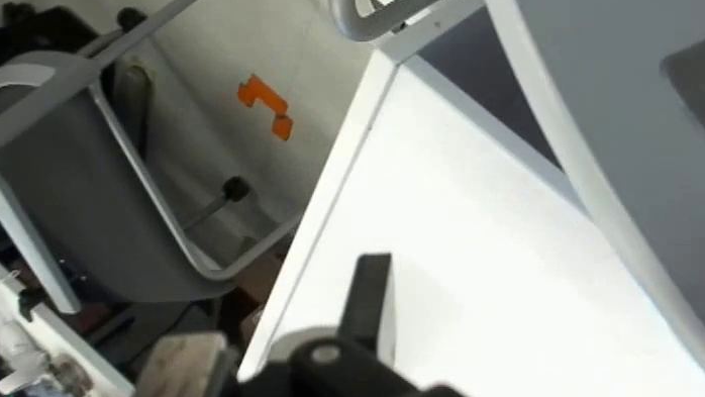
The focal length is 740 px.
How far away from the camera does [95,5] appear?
1997mm

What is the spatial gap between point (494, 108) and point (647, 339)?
0.297 feet

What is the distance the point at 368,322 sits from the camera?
0.13m

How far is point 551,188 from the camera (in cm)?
22.1

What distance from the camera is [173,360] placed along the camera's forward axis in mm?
114

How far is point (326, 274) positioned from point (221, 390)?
0.699 feet

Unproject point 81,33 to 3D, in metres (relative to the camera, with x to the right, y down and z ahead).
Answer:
(-0.685, -0.424, 2.039)

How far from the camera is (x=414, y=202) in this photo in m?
0.26

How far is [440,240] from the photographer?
0.27 meters

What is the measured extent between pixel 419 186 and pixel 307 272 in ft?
0.30

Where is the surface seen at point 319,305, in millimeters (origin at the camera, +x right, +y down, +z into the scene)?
(-14, 48, 340)

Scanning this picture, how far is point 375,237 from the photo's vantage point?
11.33 inches

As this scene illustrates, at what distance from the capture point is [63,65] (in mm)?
1250

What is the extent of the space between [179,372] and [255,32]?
162.1cm

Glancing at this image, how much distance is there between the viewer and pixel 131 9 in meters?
1.89

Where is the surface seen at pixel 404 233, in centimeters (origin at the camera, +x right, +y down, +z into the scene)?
(2.0, 1.3, 27.6)
